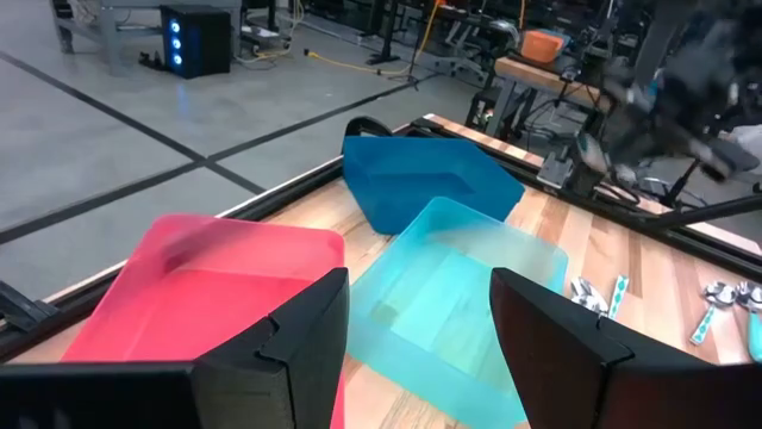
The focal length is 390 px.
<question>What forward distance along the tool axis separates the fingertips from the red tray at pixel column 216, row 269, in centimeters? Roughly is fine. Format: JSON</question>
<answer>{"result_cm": 28}</answer>
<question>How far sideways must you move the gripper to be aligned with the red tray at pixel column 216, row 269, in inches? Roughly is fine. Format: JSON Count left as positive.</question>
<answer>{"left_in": 8}</answer>
